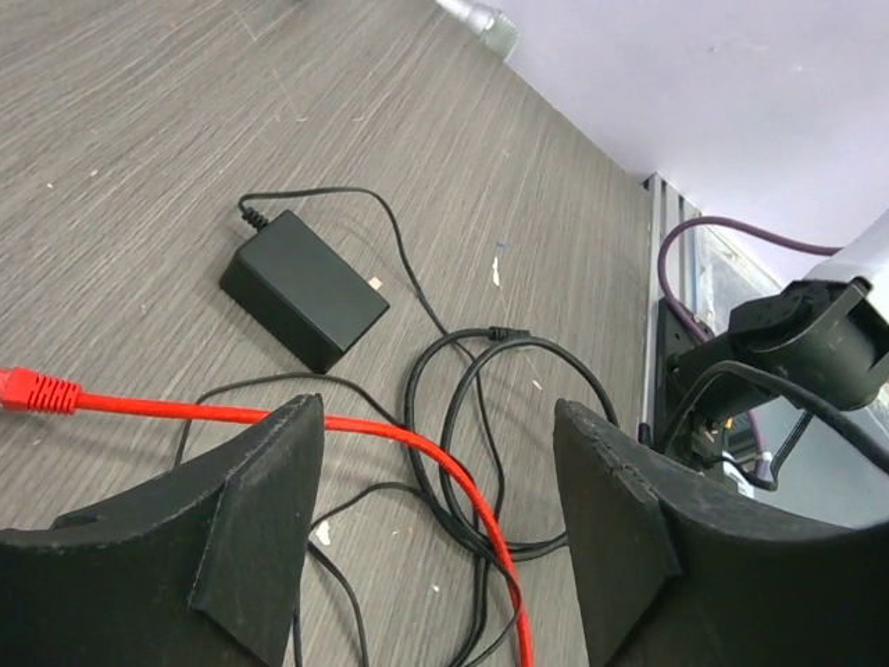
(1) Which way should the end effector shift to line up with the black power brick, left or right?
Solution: Pretty sure it's left.
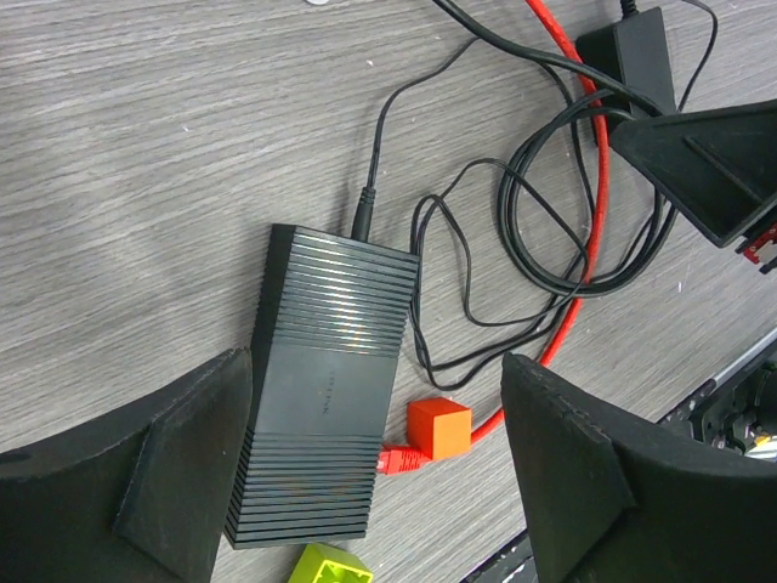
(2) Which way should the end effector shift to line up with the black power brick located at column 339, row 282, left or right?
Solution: Pretty sure it's left.
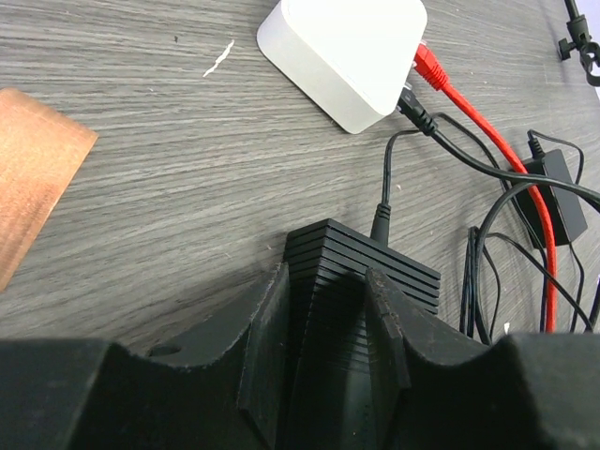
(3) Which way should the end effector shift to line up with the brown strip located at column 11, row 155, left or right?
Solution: Pretty sure it's left.
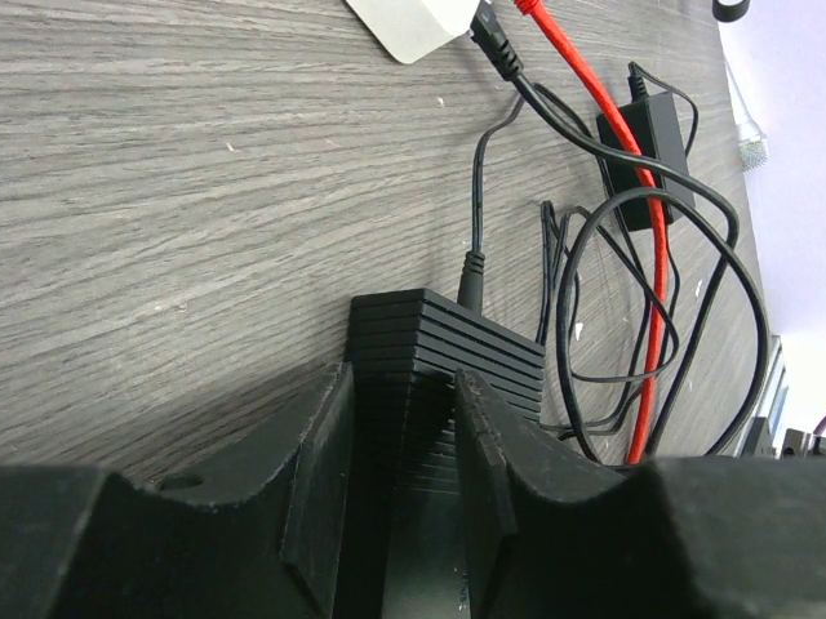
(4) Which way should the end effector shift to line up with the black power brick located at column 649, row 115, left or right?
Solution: Pretty sure it's right.
